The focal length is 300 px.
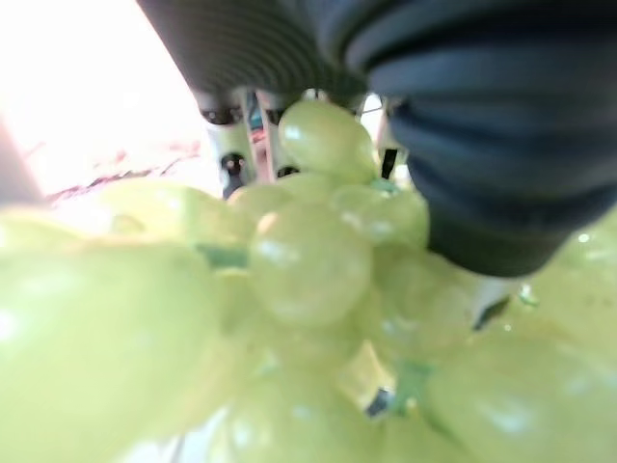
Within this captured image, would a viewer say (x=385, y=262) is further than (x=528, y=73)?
Yes

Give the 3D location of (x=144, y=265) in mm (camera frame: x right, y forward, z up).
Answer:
(-30, 52, -3)

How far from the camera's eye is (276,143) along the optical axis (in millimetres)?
102

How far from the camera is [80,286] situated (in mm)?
47

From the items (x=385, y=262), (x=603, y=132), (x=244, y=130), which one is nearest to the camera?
(x=603, y=132)

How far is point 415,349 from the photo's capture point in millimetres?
58

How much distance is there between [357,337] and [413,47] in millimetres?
51

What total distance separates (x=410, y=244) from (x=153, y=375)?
0.174 feet

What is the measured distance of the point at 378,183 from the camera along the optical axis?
9.0cm

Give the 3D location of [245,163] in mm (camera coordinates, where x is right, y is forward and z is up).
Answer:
(-30, 129, 37)

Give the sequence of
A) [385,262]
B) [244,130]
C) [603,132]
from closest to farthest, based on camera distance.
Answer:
[603,132] < [385,262] < [244,130]

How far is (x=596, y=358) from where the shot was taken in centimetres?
5.5

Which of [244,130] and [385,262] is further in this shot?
[244,130]

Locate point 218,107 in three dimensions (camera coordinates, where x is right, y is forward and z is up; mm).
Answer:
(-28, 87, 41)

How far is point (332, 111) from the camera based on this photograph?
8.7 cm

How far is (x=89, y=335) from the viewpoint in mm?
47

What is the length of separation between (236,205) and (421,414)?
59 millimetres

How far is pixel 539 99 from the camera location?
0.140ft

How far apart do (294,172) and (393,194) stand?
1.73 inches

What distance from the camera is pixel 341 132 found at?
8.6cm

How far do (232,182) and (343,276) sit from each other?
92mm

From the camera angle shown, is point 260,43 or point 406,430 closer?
point 406,430
